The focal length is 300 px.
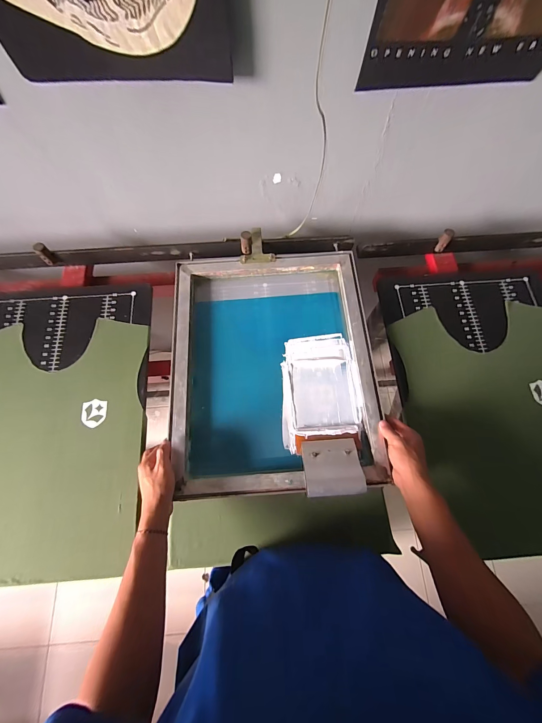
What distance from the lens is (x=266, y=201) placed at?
73.7cm

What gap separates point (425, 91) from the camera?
1.721 ft

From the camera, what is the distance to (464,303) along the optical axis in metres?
0.716

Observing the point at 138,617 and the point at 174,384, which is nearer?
the point at 138,617

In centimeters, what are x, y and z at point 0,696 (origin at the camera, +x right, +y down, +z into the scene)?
(-112.3, 139.3, 123.5)

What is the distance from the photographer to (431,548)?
44.6 centimetres

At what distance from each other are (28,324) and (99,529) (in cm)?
49.4

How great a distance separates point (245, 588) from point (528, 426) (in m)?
0.661

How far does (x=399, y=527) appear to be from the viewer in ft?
1.847

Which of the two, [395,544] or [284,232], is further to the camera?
[284,232]

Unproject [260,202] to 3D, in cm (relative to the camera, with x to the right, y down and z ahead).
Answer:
(-2.5, -40.0, 74.6)

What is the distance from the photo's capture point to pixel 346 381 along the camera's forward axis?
633 millimetres

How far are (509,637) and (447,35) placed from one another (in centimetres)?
82.7

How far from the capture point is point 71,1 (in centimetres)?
38.9

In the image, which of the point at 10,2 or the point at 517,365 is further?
the point at 517,365

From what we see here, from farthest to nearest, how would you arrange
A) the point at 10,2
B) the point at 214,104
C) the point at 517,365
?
1. the point at 517,365
2. the point at 214,104
3. the point at 10,2

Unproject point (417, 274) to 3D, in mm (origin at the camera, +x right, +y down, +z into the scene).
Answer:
(366, -217, 742)

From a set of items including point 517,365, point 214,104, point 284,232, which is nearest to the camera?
point 214,104

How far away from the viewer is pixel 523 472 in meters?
0.610

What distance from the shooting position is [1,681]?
1.253 metres

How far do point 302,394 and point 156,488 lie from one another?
0.319 m

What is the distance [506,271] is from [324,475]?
734mm

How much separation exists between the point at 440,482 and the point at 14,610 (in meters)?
1.810
